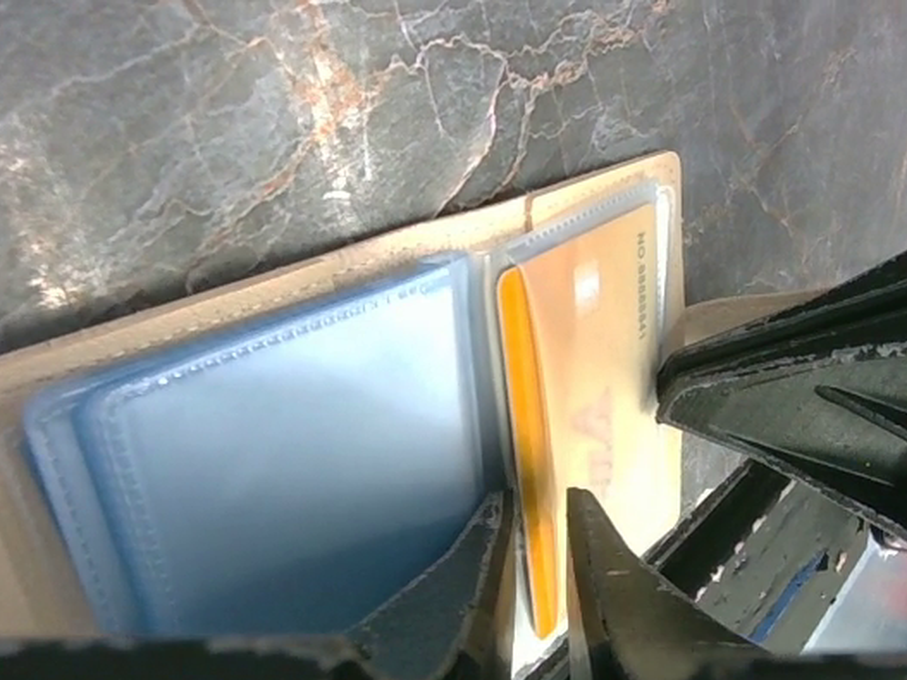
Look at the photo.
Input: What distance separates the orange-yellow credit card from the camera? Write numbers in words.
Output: six inches
